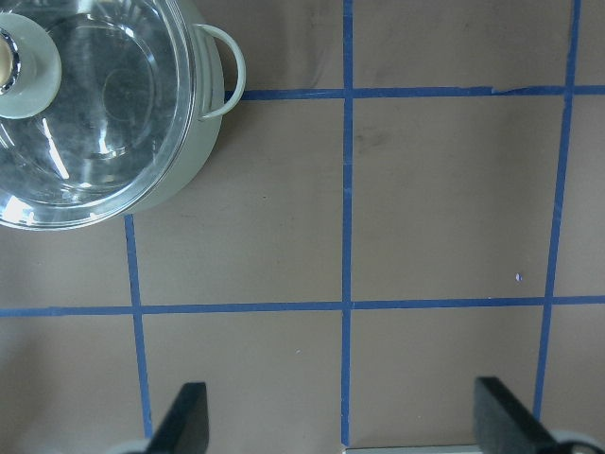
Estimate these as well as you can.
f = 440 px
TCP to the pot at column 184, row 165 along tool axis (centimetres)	23
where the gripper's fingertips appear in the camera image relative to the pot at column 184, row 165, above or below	below
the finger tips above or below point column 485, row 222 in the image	below
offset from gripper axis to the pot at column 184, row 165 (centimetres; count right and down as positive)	[-12, -9]
